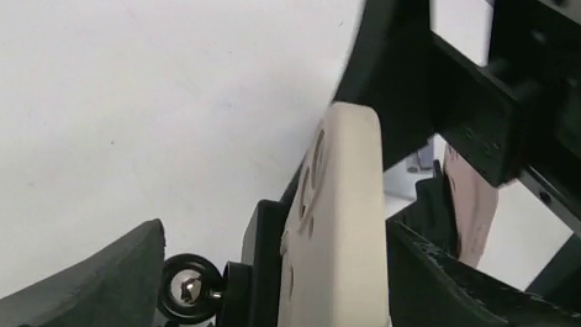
What is the lateral distance, with direction, from the gripper tips to the cream phone at pixel (338,267)? (Unit: mm) Leave out the unit. Positive means right.
+15
